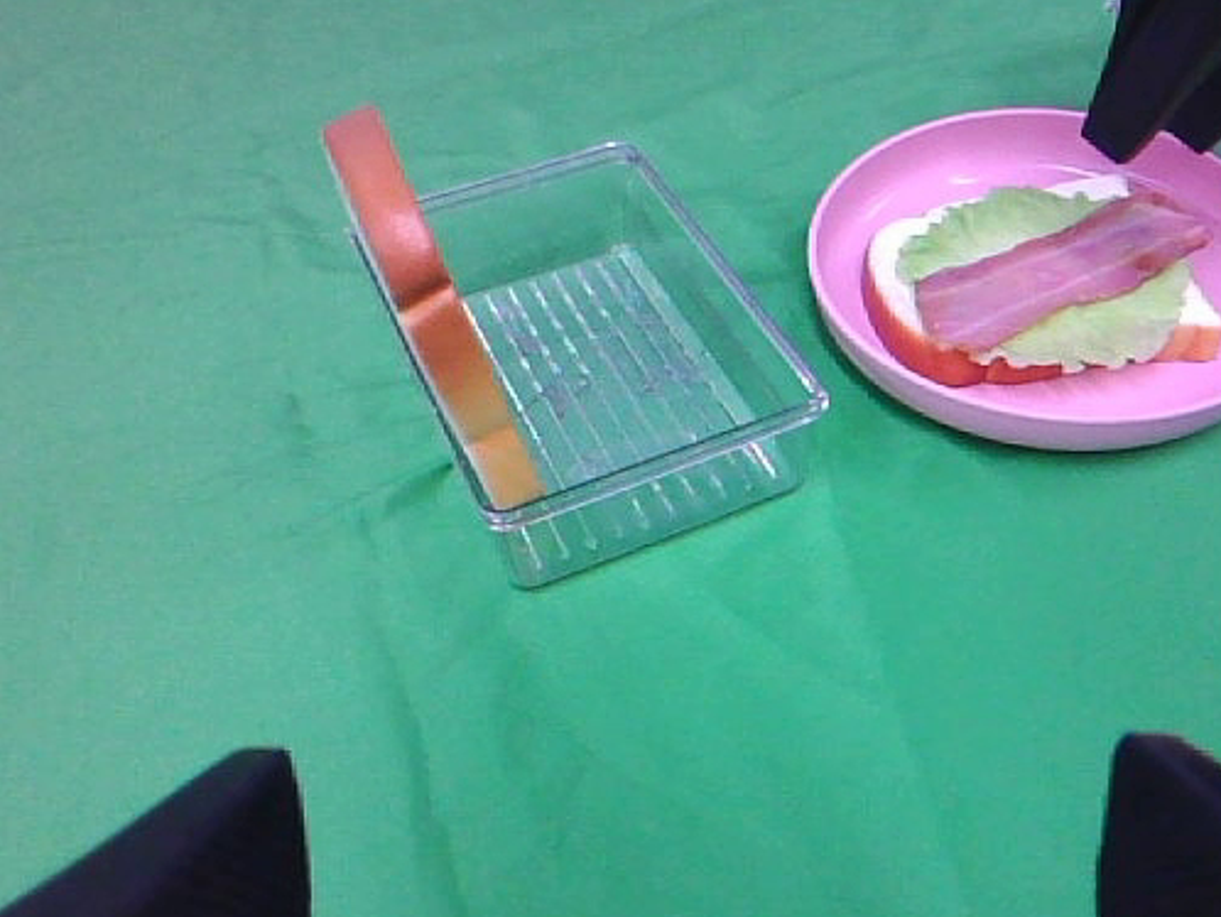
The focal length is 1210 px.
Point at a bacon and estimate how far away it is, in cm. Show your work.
Location: (984, 302)
Opposite edges: (926, 326), (1192, 218)
Apparent size = √((1192 - 926)² + (326 - 218)²) = 287 px
Actual size ≈ 12.8 cm
Depth = focal length · actual size / apparent size = 1210 · 12.8 / 287 = 54.0 cm
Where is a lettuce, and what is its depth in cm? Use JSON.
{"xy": [1121, 329], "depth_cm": 49.3}
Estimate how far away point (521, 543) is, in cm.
43.5
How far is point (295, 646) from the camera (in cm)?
43.2
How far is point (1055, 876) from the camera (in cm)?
37.0
